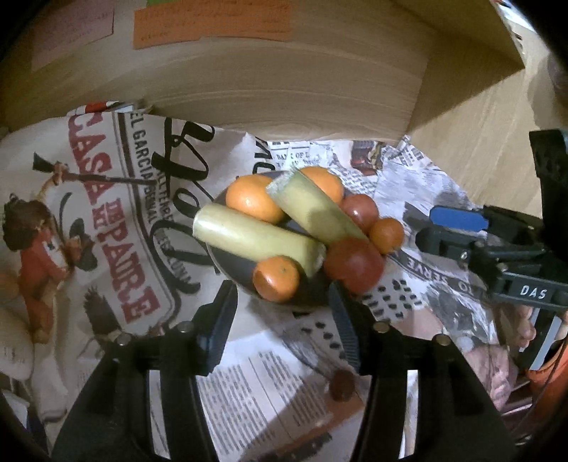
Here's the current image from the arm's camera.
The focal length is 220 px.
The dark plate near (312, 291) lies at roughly 0.179 m from the camera.
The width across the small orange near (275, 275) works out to 0.034 m.
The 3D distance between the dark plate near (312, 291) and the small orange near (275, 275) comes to 0.046 m.
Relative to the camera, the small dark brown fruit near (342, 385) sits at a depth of 0.133 m.
